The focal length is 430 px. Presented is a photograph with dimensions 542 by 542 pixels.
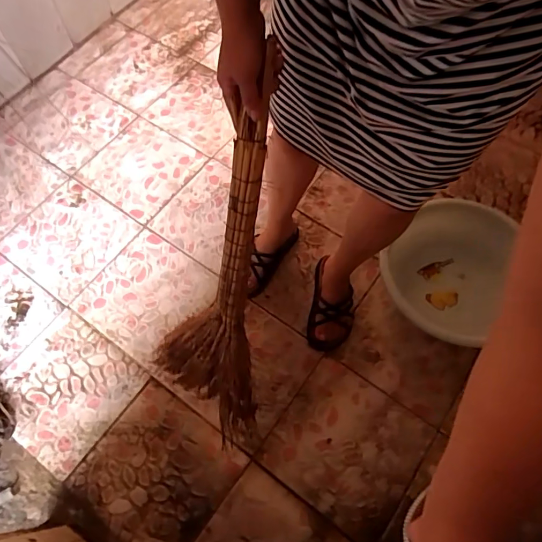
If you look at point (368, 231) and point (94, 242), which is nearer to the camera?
point (368, 231)

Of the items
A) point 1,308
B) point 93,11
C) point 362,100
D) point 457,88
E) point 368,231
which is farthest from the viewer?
point 93,11

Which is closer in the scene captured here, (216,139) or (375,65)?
(375,65)

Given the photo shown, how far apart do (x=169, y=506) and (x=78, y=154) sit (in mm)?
1003

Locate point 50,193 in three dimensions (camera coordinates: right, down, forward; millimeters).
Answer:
(-633, -223, 1204)

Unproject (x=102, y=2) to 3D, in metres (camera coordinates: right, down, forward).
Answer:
(-0.572, -0.906, 1.452)

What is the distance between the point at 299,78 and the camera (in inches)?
24.42

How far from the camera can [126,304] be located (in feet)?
3.51

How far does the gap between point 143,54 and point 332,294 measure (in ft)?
3.50

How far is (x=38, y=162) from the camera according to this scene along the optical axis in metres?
1.25

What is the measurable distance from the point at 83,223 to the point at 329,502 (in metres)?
0.93

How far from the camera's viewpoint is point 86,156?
4.176 feet

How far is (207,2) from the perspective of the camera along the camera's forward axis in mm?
1560

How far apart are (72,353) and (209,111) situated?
82.5 centimetres

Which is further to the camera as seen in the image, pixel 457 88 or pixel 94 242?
pixel 94 242

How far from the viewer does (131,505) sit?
2.858ft

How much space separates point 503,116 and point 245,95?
313mm

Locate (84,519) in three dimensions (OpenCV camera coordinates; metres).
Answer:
(-0.386, 0.515, 0.853)

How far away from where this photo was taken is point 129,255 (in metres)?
1.13

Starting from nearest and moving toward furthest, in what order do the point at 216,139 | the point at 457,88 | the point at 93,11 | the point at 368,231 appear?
the point at 457,88
the point at 368,231
the point at 216,139
the point at 93,11

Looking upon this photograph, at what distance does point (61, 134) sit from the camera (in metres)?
1.30

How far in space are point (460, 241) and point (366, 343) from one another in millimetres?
386

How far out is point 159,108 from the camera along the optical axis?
1355 mm
